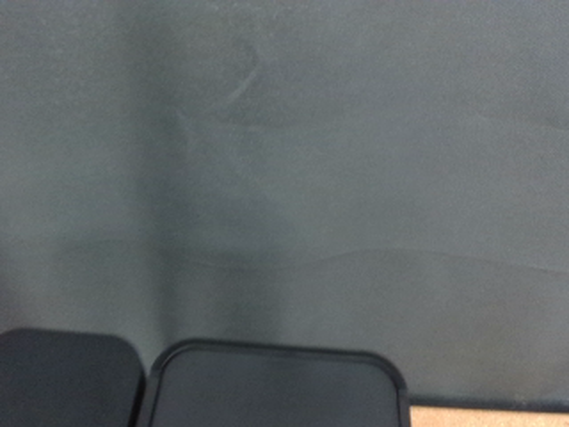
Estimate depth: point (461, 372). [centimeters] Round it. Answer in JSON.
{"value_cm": 55}
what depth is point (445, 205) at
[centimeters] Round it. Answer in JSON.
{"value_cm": 41}
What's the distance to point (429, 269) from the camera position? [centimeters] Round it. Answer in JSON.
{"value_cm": 46}
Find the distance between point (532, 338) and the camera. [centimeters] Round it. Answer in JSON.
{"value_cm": 51}
